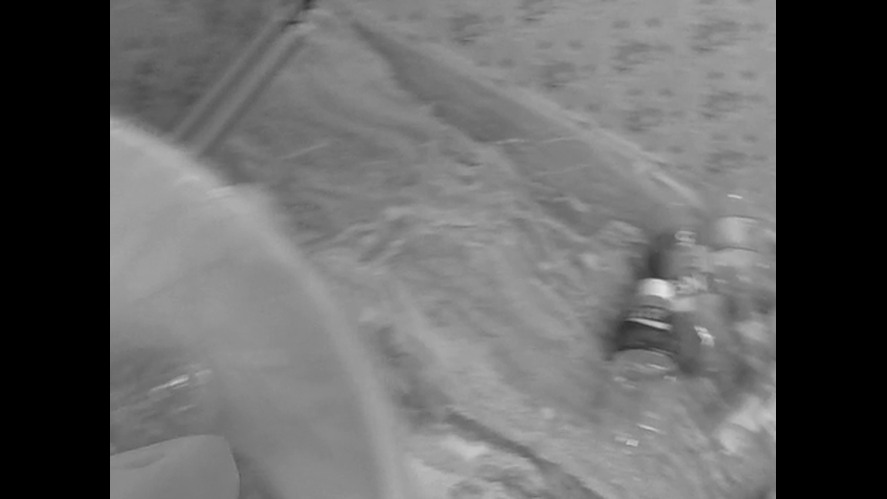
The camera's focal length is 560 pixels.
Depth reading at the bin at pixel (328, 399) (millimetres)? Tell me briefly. It's 169 millimetres away.
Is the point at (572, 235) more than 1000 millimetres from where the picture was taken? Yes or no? no
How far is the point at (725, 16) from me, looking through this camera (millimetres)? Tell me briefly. The point at (725, 16) sits about 521 millimetres away.
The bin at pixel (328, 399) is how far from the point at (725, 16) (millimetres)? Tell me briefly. They're about 542 millimetres apart.
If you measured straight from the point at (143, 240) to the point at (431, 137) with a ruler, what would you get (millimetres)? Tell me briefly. About 417 millimetres.
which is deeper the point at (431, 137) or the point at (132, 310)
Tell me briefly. The point at (431, 137), by depth.
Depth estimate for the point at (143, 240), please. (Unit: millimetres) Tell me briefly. Roughly 203 millimetres.
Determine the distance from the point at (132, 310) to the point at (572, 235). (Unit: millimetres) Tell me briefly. I'd say 438 millimetres.
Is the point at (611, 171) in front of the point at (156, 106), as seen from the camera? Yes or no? no
